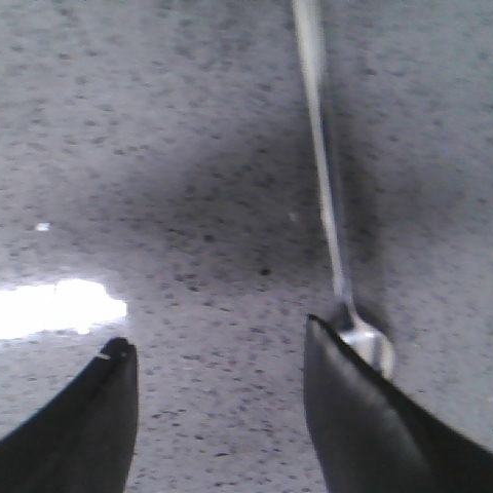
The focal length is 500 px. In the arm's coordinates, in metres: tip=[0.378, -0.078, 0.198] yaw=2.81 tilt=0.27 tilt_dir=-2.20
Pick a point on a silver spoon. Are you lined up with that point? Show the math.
Silver spoon: at (372, 344)
Going straight down, the gripper lands at: (207, 293)
Offset right in the image: about 0.069 m
Offset up in the image: about -0.026 m
Image right, in the arm's axes = (cos(yaw), sin(yaw)) = (cos(2.81), sin(2.81)) = (-0.946, 0.326)
Image up, in the arm's axes = (-sin(yaw), cos(yaw)) = (-0.326, -0.946)
Move = offset right * image right + offset up * image up = 0.069 * (-0.946, 0.326) + (-0.026) * (-0.326, -0.946) = (-0.057, 0.047) m
Target = tip + move = (0.378, -0.078) + (-0.057, 0.047) = (0.321, -0.031) m
Length of the move = sqrt((-0.057)^2 + 0.047^2) = 0.074 m
Lined up (within 0.02 m)? 0.074 >= 0.02, so no
